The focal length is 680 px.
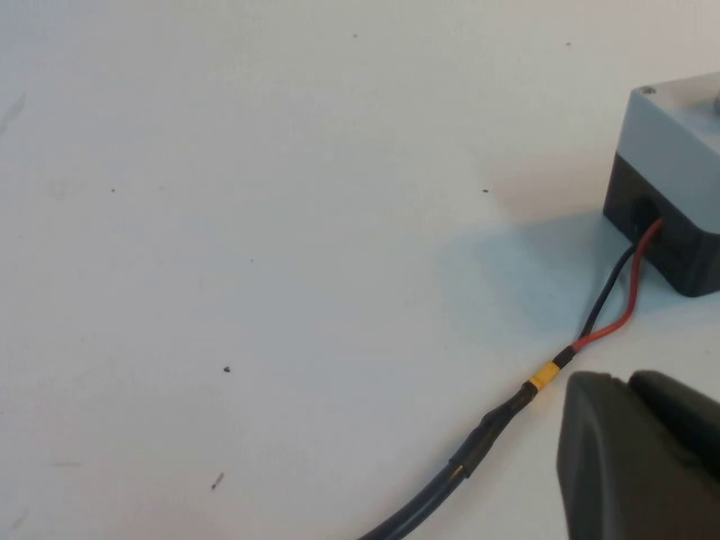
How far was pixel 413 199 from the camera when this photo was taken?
372 millimetres

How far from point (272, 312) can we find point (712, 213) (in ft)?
0.618

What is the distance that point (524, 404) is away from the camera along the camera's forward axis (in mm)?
260

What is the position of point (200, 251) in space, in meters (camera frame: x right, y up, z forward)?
(-0.078, 0.014, 0.352)

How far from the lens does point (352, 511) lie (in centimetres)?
23.7

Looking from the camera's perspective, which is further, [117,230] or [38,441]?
[117,230]

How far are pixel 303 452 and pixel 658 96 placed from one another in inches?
8.33

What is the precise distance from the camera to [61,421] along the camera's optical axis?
0.909 ft

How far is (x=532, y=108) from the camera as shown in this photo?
1.427 feet

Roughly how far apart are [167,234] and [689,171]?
251 mm

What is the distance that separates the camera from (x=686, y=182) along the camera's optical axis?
0.279 m

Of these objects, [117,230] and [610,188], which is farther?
[117,230]

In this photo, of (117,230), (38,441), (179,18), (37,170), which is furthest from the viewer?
(179,18)

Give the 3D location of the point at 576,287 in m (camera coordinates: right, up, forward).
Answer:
(0.102, -0.004, 0.312)

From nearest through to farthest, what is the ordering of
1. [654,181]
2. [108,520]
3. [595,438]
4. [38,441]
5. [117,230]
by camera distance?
1. [595,438]
2. [108,520]
3. [38,441]
4. [654,181]
5. [117,230]

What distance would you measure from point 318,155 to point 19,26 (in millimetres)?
362

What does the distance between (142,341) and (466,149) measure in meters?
0.217

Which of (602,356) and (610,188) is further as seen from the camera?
(610,188)

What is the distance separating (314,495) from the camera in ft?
0.797

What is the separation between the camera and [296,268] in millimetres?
336

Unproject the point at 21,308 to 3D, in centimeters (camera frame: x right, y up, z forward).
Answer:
(-15.9, -1.4, 33.0)

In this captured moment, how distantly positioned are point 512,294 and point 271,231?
0.426 ft

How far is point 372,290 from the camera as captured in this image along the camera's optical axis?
32.0 cm
